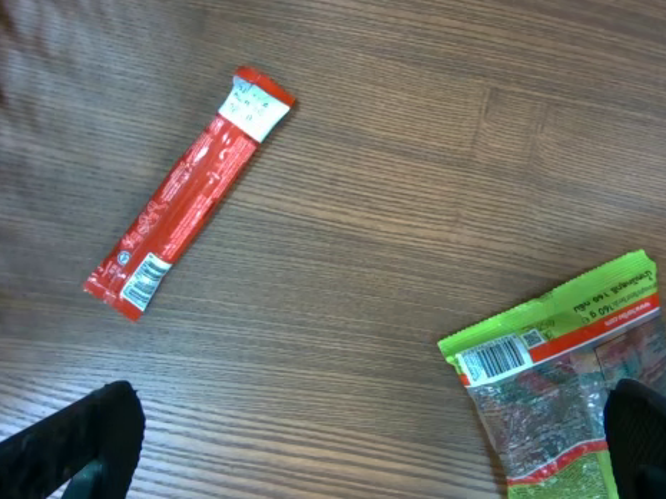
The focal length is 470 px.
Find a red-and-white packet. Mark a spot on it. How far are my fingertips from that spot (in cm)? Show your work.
Where the fingertips would meet: at (371, 406), depth ≈ 9.5 cm
Red-and-white packet: at (125, 278), depth ≈ 25.2 cm
Forward = object depth - fingertip depth = 25.2 - 9.5 = 15.7 cm
Right of the fingertips ≈ -13.6 cm
Down from the fingertips ≈ -1.3 cm
Distance = √(forward² + right² + down²) = √(15.7² + (-13.6)² + (-1.3)²) = 20.8 cm
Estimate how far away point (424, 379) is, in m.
0.286
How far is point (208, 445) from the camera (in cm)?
27.5
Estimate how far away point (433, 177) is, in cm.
27.3
